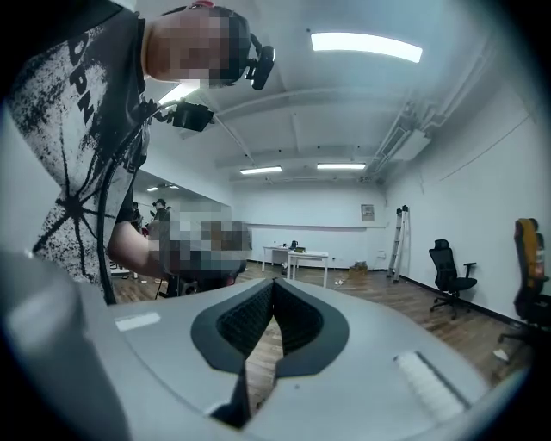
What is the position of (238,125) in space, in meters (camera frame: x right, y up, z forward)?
(-0.889, 2.153, 2.690)

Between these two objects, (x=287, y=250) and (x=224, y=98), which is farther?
(x=287, y=250)

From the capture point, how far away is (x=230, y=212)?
5.106 m

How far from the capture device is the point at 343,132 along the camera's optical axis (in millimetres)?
2599

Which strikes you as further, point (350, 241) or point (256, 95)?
point (350, 241)

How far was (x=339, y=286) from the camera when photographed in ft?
8.511

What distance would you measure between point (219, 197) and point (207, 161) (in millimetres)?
1382

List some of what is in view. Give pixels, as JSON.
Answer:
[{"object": "ladder", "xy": [398, 243]}]

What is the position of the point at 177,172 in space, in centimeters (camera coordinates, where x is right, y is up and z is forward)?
(-257.0, 110.9, 283.5)

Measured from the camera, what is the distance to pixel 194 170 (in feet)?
11.017

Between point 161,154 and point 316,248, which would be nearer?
point 161,154

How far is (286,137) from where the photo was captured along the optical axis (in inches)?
120.08

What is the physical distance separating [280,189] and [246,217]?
5.795 feet

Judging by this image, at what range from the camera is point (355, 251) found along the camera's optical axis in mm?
3918

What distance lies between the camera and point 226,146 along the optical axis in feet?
11.328

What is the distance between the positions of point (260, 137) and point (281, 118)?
0.812 meters

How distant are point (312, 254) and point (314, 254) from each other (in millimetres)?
43

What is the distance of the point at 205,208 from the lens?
16.813ft
